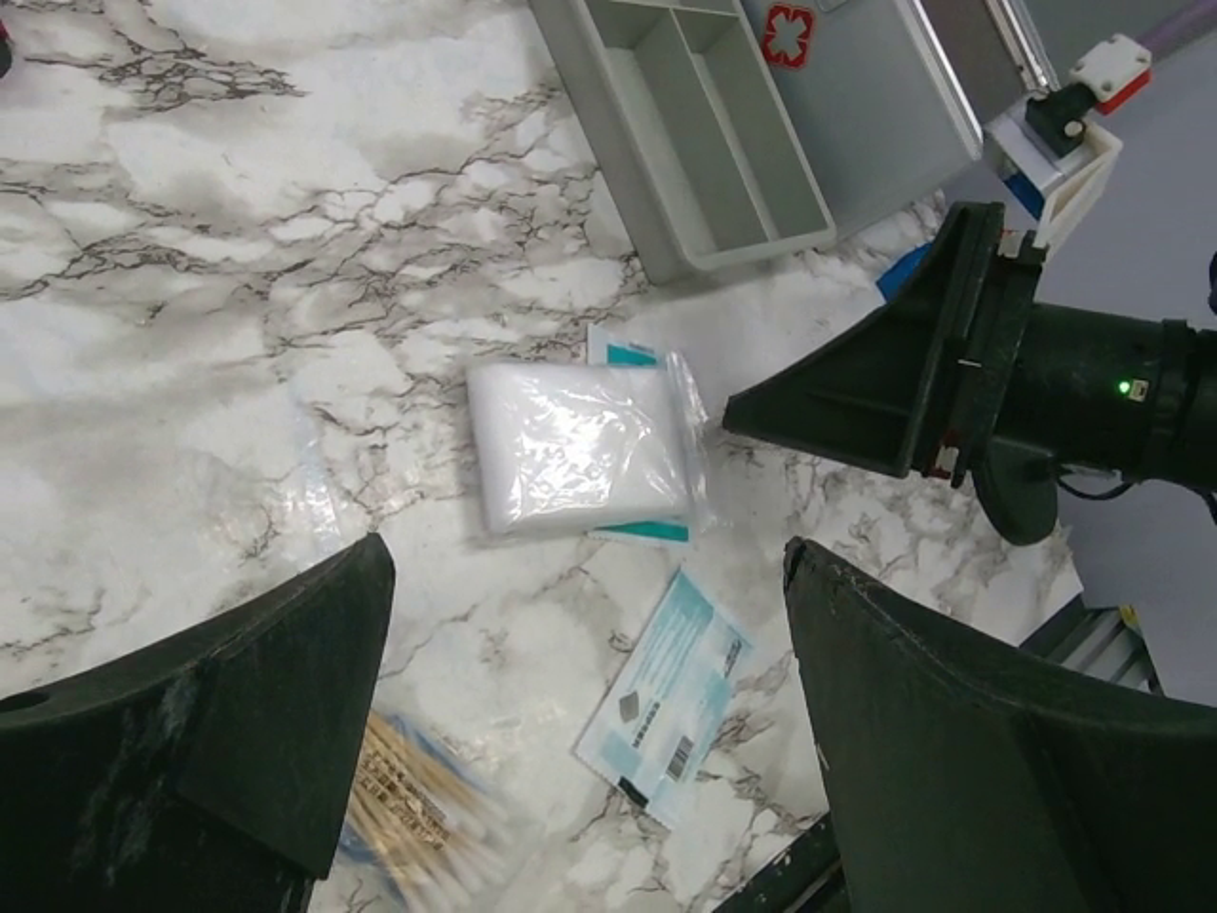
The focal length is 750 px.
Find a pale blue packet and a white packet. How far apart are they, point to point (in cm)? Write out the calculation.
Pale blue packet: pixel (649, 740), depth: about 32.1 cm
White packet: pixel (584, 446), depth: about 33.3 cm
Gap across the image: about 13.1 cm
Depth gap = 33.3 - 32.1 = 1.2 cm
Straight-line distance = sqrt(gap across the image^2 + depth gap^2) = sqrt(13.1^2 + 1.2^2) = 13.2 cm
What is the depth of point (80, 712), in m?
0.07
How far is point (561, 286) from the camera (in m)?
0.35
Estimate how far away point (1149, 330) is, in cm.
26.4
